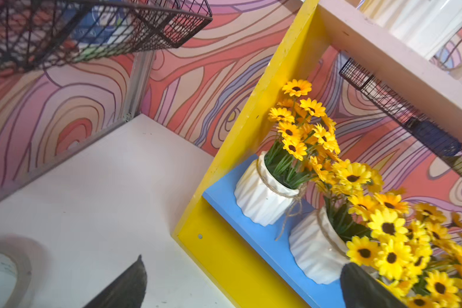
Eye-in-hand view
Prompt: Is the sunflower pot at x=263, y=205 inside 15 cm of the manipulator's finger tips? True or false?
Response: False

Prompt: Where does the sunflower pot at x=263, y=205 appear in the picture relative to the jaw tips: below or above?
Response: Above

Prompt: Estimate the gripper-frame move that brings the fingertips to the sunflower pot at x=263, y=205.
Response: Right by 3.2 cm, down by 9.8 cm and forward by 16.8 cm

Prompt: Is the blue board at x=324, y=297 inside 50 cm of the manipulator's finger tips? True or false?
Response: True

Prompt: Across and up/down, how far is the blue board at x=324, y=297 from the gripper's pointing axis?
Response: Right by 12.3 cm and down by 21.5 cm

